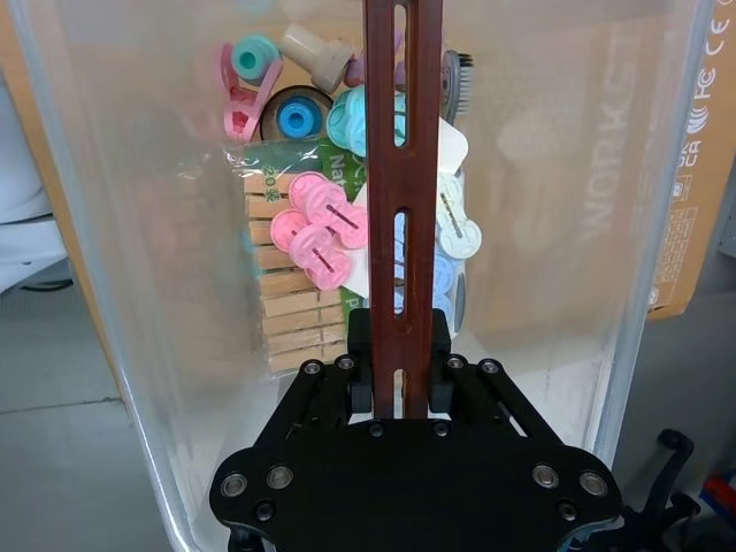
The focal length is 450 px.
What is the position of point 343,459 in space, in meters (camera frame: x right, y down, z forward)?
(-0.006, 0.047, 0.115)

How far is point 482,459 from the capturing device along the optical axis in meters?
0.114

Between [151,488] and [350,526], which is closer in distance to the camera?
[350,526]

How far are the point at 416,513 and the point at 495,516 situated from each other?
0.057ft

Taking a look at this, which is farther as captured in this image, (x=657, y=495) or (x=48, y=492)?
(x=657, y=495)

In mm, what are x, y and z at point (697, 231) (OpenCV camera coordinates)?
(374, -51, 504)

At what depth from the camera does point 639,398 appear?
4.627 ft

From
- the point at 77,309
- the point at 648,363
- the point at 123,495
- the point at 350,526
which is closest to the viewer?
the point at 350,526

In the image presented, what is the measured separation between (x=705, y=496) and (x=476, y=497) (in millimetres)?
2139

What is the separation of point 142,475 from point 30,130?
1.010m

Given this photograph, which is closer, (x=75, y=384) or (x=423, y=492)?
(x=423, y=492)

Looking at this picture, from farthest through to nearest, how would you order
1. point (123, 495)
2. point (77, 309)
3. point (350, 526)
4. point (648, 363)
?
point (648, 363), point (123, 495), point (77, 309), point (350, 526)

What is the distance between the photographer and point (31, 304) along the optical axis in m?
0.874

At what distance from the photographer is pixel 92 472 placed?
106.4 centimetres

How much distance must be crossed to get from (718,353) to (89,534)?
1873mm

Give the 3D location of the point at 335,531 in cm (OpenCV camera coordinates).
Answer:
(-0.7, 5.6, 9.9)

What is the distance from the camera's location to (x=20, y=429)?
983mm

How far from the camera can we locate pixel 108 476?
3.532 feet

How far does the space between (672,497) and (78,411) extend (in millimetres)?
1904

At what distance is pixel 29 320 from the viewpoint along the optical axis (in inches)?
34.95

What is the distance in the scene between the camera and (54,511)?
109.2 centimetres

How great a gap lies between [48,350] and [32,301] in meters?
0.112

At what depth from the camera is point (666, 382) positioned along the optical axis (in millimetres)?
1404
